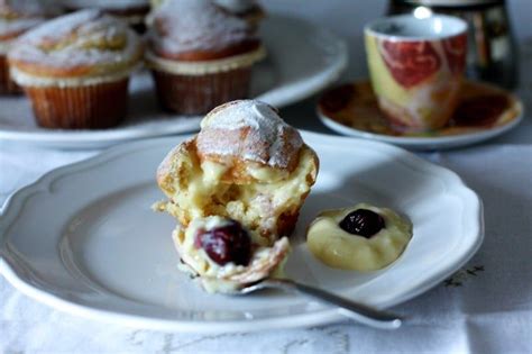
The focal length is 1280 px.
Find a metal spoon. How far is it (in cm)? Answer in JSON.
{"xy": [331, 299], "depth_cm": 54.5}
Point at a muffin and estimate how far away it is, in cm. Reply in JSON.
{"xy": [240, 171], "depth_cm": 61.2}
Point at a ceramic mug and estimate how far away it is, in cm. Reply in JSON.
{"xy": [416, 69], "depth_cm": 73.6}
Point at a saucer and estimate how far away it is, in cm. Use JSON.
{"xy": [458, 132], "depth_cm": 74.1}
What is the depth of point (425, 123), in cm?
75.0
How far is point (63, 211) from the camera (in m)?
0.648
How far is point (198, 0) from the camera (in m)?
0.791
